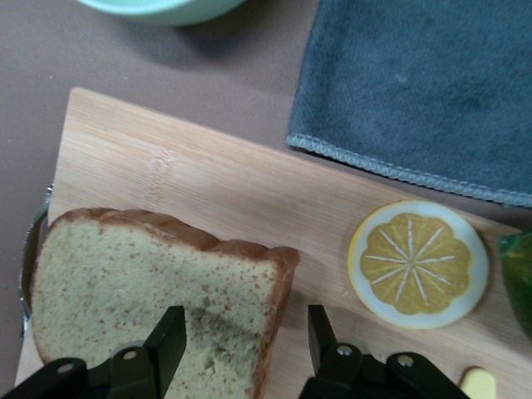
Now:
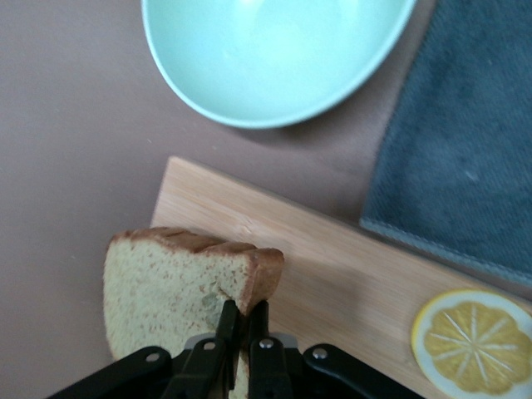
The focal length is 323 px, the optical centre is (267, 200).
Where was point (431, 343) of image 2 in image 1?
[367, 267]
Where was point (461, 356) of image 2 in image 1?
[399, 276]
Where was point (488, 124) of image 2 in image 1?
[415, 19]
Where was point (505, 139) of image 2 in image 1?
[433, 34]
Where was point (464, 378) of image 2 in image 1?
[403, 300]
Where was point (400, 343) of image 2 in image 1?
[336, 273]
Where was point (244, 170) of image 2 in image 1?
[160, 99]
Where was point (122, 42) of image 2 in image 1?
out of view
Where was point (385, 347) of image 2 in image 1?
[320, 279]
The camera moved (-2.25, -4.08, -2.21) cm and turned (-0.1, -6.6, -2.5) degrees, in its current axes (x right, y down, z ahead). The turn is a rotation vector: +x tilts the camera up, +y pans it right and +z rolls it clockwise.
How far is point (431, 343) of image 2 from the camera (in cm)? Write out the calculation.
Match in image 1: (367, 267)
Lens distortion: small
Corrected for the turn = (367, 267) rotated by (0.1, 6.6, 2.5) degrees = (406, 275)
Shift in y = 275 - 343 = -68 px
Pixels from centre = 275 - 200 = 75 px
Depth = (focal length * move down - pixels from centre * move ahead) / shift = (323 * (-4.08) - 75 * (-2.21)) / (-68) = (-1317.84 - (-165.75)) / (-68) = -1152.09 / (-68) = 16.9 cm
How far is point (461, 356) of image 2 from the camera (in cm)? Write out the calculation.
Match in image 1: (399, 276)
Lens distortion: small
Corrected for the turn = (399, 276) rotated by (0.1, 6.6, 2.5) degrees = (441, 286)
Shift in y = 286 - 356 = -70 px
Pixels from centre = 286 - 200 = 86 px
Depth = (focal length * move down - pixels from centre * move ahead) / shift = (323 * (-4.08) - 86 * (-2.21)) / (-70) = (-1317.84 - (-190.06)) / (-70) = -1127.78 / (-70) = 16.1 cm
